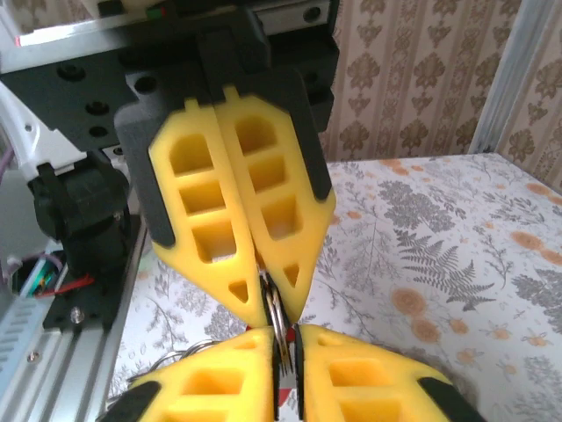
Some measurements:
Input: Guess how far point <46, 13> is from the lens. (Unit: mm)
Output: I'd say 527mm.
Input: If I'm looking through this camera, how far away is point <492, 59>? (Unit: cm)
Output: Depth: 70.2cm.
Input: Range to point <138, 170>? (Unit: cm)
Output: 8.9cm from the camera.
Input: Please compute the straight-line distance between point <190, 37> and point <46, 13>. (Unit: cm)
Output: About 60.9cm.
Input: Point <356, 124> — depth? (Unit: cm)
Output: That's 73.7cm.
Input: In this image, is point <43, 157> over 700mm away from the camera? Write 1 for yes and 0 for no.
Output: 0
